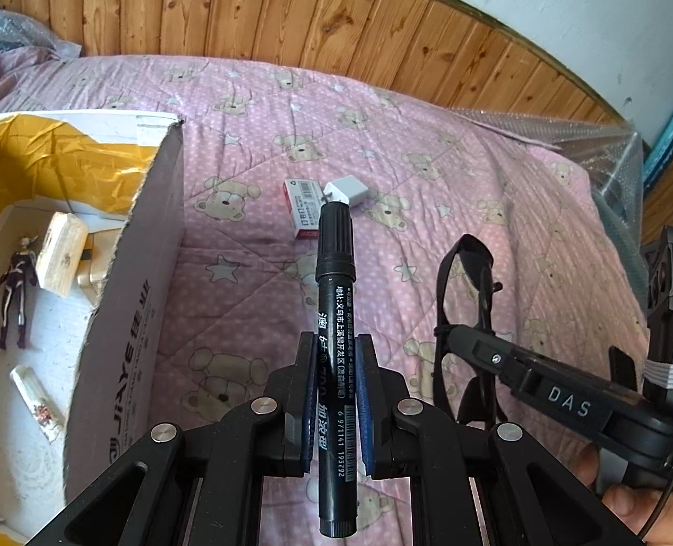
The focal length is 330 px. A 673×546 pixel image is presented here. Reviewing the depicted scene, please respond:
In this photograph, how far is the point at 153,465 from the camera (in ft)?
0.18

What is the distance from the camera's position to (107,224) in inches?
9.62

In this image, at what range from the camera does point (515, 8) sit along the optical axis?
15.28 inches

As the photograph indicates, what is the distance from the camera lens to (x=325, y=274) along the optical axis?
124 mm

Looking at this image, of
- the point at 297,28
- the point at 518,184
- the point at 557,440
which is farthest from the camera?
the point at 518,184

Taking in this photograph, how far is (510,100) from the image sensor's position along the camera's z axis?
56.4 centimetres

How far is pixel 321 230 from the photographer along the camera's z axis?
135 mm

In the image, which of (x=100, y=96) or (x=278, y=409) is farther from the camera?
(x=100, y=96)

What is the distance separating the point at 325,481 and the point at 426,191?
37.5 centimetres

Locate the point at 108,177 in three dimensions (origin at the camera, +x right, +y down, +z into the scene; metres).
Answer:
(-0.186, -0.075, 0.211)

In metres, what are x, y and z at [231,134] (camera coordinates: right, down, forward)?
(-0.128, -0.167, 0.360)

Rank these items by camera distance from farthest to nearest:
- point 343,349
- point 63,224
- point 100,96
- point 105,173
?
point 100,96
point 105,173
point 63,224
point 343,349

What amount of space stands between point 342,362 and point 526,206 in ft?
1.66

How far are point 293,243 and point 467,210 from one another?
0.25 m

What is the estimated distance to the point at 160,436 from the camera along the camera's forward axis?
0.211ft

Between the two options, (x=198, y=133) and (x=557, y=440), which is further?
(x=198, y=133)

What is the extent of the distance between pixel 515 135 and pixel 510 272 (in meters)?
0.45

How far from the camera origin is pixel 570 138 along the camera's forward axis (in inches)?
23.97

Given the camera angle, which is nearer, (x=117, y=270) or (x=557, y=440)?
(x=117, y=270)

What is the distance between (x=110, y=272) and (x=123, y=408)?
2.85 inches

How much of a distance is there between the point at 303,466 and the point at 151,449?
36 millimetres

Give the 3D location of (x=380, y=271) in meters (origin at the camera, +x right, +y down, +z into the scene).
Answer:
(0.042, -0.002, 0.313)

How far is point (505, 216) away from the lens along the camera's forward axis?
0.41 meters
